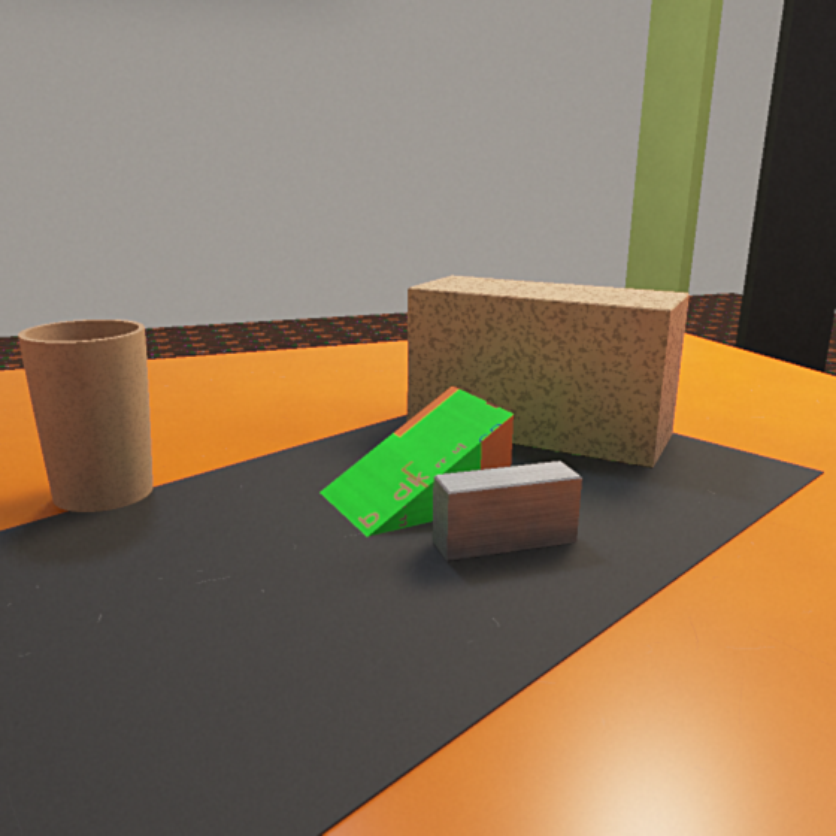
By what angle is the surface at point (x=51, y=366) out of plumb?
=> about 2 deg
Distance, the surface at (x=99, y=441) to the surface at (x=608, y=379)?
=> about 0.258 m
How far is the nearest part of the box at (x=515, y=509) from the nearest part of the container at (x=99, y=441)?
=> about 0.144 m
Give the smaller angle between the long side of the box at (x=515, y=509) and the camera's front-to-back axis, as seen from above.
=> about 73 deg
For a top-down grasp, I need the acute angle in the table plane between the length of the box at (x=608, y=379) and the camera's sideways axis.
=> about 27 deg
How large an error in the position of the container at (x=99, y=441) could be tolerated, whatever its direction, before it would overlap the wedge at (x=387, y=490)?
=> about 0.083 m
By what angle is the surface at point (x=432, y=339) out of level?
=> about 90 deg
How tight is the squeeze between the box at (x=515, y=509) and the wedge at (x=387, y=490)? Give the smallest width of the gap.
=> about 0.018 m
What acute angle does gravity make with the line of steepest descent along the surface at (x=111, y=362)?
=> about 2 deg
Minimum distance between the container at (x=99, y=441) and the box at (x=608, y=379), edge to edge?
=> about 0.155 m
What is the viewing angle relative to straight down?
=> about 72 deg
